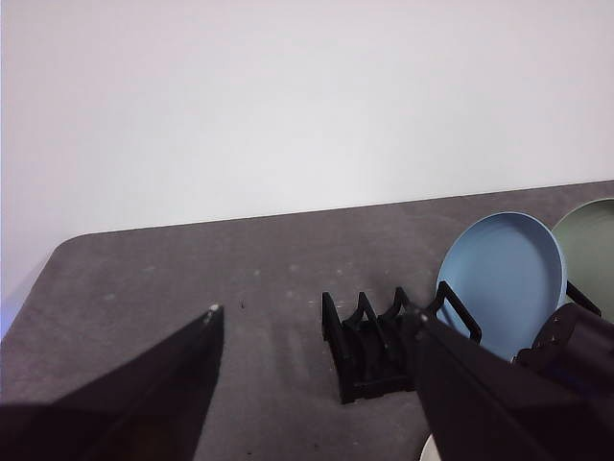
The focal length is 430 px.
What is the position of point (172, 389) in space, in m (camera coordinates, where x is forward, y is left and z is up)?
(0.094, 0.030, -0.034)

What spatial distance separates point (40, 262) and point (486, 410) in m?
0.984

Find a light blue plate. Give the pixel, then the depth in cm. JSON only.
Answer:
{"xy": [504, 279], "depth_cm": 57.6}

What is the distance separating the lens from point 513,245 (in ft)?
1.885

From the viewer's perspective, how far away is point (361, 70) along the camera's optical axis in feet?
2.665

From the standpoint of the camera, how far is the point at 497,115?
35.93 inches

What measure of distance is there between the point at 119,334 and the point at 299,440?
0.311m

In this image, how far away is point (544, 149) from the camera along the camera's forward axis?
0.979 meters

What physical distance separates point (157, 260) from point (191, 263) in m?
0.064

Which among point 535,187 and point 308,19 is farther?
point 535,187

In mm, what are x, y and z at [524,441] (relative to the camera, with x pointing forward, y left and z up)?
(72, -35, -35)

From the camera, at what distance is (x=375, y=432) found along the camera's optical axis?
0.494m

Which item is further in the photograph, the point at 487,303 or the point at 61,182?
the point at 61,182

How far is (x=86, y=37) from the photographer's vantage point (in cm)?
70.5

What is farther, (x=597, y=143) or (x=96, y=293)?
(x=597, y=143)

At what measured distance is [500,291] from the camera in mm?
576

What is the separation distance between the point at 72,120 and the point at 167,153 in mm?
163

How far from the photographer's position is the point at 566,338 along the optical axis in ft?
0.942
